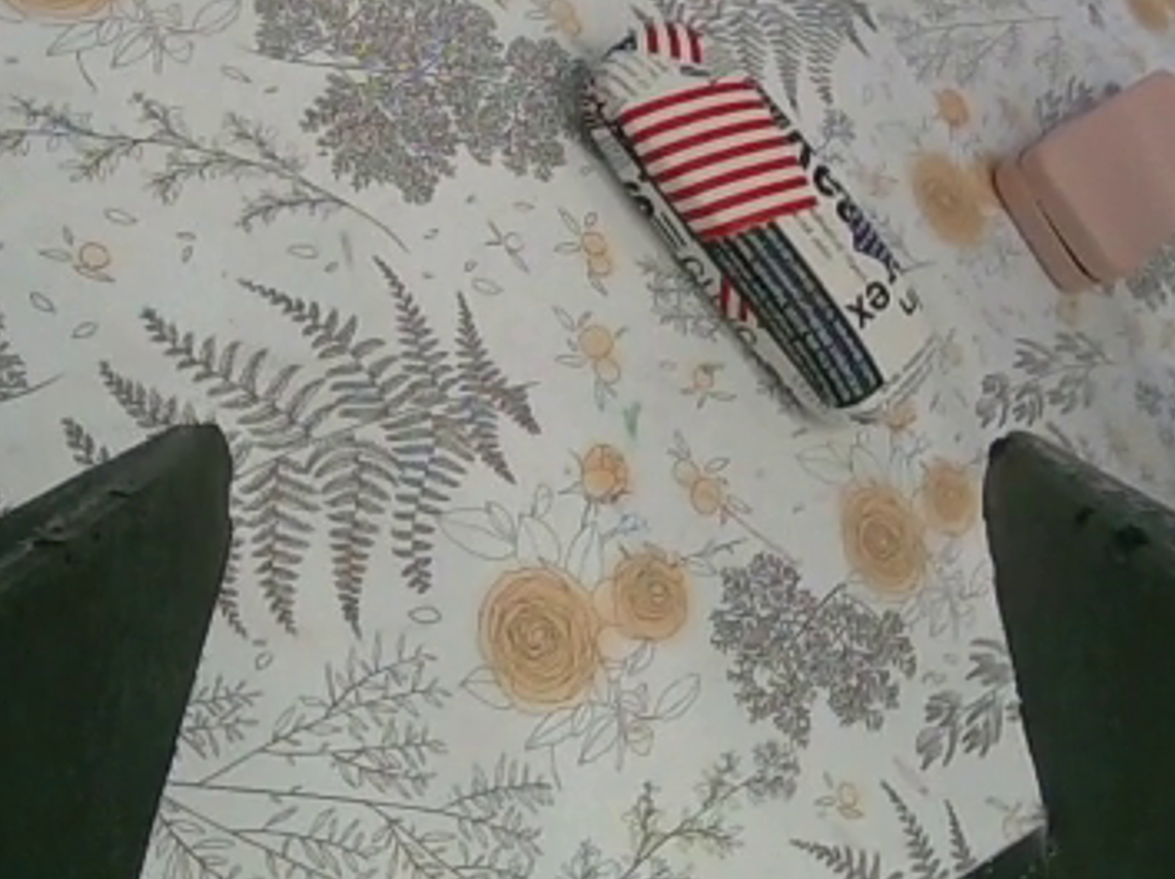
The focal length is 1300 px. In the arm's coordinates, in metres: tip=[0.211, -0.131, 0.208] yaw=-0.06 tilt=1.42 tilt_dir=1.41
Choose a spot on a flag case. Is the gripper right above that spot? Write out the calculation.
Flag case: at (751, 210)
Where the gripper would land: (135, 734)
Error right in the picture ≈ 0.160 m
Error up in the picture ≈ 0.180 m
Picture right, in the arm's axes = (cos(yaw), sin(yaw)) = (cos(-0.06), sin(-0.06)) = (0.998, -0.060)
Picture up, in the arm's axes = (-sin(yaw), cos(yaw)) = (0.060, 0.998)
Move = error right × picture right + error up × picture up = 0.160 × (0.998, -0.060) + 0.180 × (0.060, 0.998) = (0.170, 0.170) m
New position = tip + move = (0.211, -0.131) + (0.170, 0.170) = (0.381, 0.039) m
Distance to move = √(0.170² + 0.170²) = 0.240 m
Lined up (within 0.02 m)? 0.240 ≥ 0.02, so no
